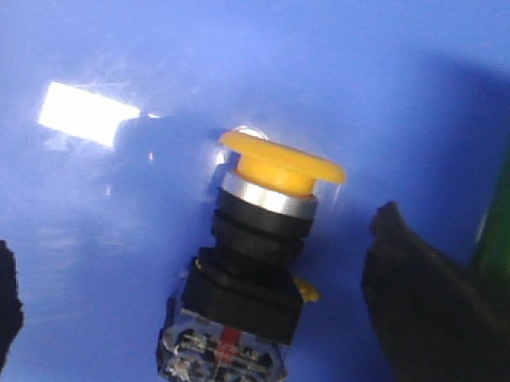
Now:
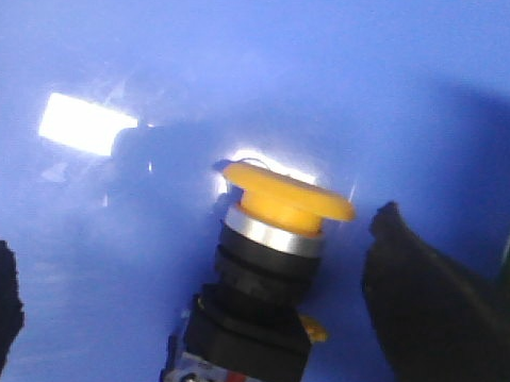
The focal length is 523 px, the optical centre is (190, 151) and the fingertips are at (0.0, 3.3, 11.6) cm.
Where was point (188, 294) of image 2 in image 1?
[187, 259]
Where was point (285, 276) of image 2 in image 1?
[279, 236]
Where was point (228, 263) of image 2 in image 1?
[224, 224]
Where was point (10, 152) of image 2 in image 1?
[10, 144]
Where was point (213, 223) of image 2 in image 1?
[211, 192]
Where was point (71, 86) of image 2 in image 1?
[71, 74]
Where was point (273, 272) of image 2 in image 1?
[267, 232]
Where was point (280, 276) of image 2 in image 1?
[274, 236]
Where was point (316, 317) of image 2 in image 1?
[308, 279]
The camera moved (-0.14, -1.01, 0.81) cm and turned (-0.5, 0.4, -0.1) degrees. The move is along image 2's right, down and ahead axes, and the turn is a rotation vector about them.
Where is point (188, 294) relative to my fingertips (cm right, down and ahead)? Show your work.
In image 1: (187, 259)
Lens distortion: small
Corrected for the turn = (187, 259) rotated by (0.5, -0.4, 0.1) degrees = (183, 254)
Disparity in y = 254 - 294 = -40 px
Pixels from centre = 254 - 151 = 103 px
Depth = (focal length * move down - pixels from centre * move ahead) / disparity = (523 * (-1.01) - 103 * 0.81) / (-40) = (-528.23 - 83.43) / (-40) = -611.66 / (-40) = 15.3 cm
Right of the camera = (x - centre x) * depth / focal length = (188 - 190) * 15.3 / 523 = -0.1 cm
Down from the camera = (y - centre y) * depth / focal length = (294 - 151) * 15.3 / 523 = 4.2 cm
Offset = (right, down, depth) - fingertips = (-0.1, 4.2, 15.3) - (0.0, 3.3, 11.6) = (-0.1, 0.9, 3.7) cm
Between the fingers? no
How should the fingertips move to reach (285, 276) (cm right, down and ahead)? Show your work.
In image 1: (279, 236)
Lens distortion: small
Corrected for the turn = (279, 236) rotated by (0.5, -0.4, 0.1) degrees = (275, 231)
Disparity in y = 231 - 276 = -45 px
Pixels from centre = 231 - 151 = 80 px
Depth = (focal length * move down - pixels from centre * move ahead) / disparity = (523 * (-1.01) - 80 * 0.81) / (-45) = (-528.23 - 64.8) / (-45) = -593.03 / (-45) = 13.2 cm
Right of the camera = (x - centre x) * depth / focal length = (285 - 190) * 13.2 / 523 = 2.4 cm
Down from the camera = (y - centre y) * depth / focal length = (276 - 151) * 13.2 / 523 = 3.2 cm
Offset = (right, down, depth) - fingertips = (2.4, 3.2, 13.2) - (0.0, 3.3, 11.6) = (2.4, -0.1, 1.6) cm
Between the fingers? maybe
